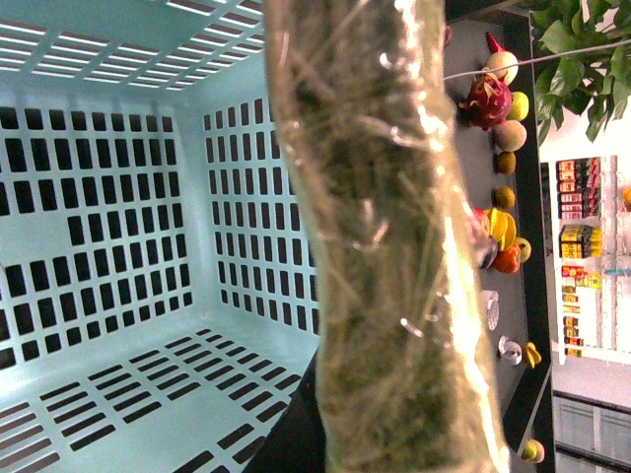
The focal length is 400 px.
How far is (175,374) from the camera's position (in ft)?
0.968

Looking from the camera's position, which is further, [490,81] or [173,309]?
[490,81]

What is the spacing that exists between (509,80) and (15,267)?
1067 millimetres

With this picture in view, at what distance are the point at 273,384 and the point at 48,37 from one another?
0.809 ft

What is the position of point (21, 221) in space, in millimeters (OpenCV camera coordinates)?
(-199, -14, 264)

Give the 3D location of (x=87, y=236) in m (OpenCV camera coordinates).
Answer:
(-0.173, -0.004, 0.295)

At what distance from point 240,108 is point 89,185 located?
0.424ft

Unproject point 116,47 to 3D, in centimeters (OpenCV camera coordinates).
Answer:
(-10.8, -10.5, 21.2)

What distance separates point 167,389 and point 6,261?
13.8 centimetres

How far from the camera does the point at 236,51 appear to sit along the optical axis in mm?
250

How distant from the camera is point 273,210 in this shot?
31.2cm

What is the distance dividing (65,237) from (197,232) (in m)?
0.103

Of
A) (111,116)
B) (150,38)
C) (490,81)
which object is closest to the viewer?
(150,38)

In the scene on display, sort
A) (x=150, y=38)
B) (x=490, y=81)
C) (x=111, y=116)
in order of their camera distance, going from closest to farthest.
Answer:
1. (x=150, y=38)
2. (x=111, y=116)
3. (x=490, y=81)

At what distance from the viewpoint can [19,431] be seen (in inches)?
9.45

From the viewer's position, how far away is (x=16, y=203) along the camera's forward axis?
10.28 inches

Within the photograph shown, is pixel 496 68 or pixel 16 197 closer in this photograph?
pixel 16 197

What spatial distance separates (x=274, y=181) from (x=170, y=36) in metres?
0.121

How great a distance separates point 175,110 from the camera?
0.325m

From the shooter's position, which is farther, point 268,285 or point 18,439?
point 268,285

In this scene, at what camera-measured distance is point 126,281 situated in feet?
1.053

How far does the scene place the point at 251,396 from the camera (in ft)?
0.887

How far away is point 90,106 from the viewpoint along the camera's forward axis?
0.289m
